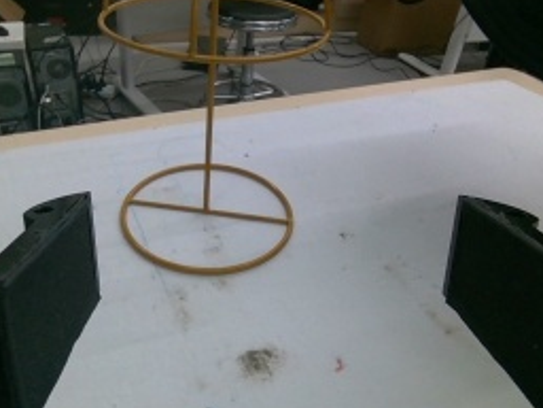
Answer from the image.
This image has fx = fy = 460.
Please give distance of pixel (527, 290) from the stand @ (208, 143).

Around 33.4 cm

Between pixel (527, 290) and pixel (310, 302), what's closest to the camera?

Pixel (527, 290)

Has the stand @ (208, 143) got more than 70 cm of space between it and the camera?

No

